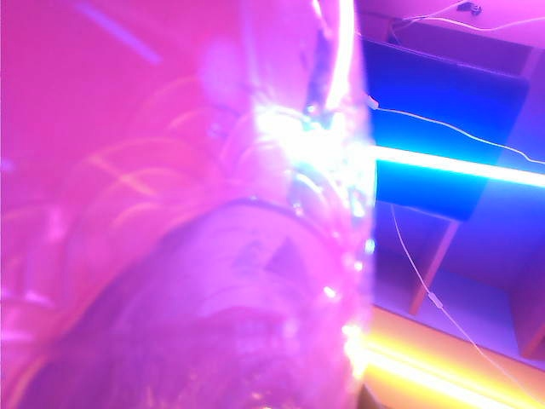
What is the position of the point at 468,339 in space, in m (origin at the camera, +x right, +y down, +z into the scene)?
(0.817, 0.582, 1.662)

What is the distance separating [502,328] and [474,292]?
0.591 ft

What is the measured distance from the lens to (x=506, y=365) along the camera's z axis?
1.592 meters

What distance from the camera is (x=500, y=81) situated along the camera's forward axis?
0.997 m

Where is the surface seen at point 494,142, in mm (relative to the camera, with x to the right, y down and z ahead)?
(579, -162, 1040)

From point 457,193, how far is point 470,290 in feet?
2.803

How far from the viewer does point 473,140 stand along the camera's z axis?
3.472 feet

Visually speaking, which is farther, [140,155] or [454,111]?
[454,111]

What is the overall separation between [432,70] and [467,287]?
1.137 meters

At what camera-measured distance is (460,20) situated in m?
1.138

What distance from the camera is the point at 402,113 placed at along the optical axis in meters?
1.120

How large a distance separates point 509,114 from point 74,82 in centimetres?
103.8

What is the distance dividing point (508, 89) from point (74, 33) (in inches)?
40.56

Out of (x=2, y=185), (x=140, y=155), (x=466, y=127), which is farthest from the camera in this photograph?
(x=466, y=127)

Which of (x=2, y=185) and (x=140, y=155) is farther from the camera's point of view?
(x=140, y=155)

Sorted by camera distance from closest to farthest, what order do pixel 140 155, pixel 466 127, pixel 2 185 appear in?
pixel 2 185, pixel 140 155, pixel 466 127

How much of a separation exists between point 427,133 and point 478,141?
0.433ft

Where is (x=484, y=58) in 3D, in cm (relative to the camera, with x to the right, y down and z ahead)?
(62.1, -43.5, 116.9)

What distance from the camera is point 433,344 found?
165.4cm

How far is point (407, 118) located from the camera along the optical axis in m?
1.118

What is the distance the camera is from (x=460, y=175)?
1113 mm

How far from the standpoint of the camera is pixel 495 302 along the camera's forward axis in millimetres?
1755
